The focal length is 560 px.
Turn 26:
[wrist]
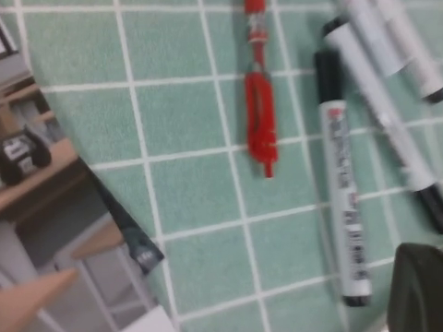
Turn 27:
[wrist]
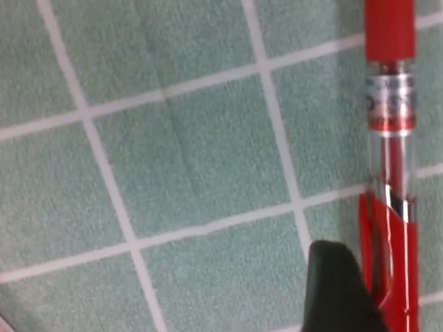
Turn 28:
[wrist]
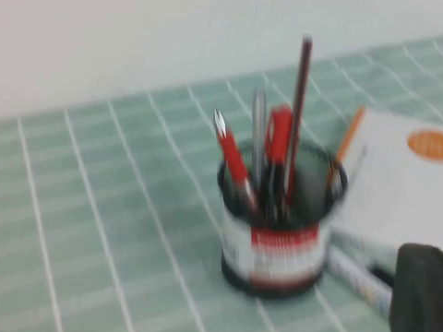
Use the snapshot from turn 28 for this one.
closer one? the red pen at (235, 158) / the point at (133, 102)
the red pen at (235, 158)
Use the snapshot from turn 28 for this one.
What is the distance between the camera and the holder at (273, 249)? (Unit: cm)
approximately 42 centimetres
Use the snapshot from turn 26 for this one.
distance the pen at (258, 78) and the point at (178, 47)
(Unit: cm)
approximately 5 centimetres
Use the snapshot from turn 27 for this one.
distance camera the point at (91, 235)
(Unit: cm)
approximately 18 centimetres
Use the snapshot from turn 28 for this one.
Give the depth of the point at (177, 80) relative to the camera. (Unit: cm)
approximately 74 centimetres
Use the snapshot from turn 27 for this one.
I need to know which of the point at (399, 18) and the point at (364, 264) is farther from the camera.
the point at (364, 264)
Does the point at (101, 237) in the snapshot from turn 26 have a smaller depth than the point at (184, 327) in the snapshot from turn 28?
yes
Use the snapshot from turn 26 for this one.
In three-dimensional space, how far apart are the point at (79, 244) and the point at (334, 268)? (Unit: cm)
approximately 14 centimetres
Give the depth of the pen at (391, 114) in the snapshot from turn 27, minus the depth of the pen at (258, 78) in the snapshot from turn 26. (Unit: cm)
-18 centimetres
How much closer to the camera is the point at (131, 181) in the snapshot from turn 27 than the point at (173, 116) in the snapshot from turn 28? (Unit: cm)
52 centimetres
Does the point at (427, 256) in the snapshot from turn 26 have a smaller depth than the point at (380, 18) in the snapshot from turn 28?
yes
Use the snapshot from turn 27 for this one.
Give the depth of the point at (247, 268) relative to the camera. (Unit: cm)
approximately 18 centimetres
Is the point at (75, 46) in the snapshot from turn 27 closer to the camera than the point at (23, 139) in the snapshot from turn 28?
yes
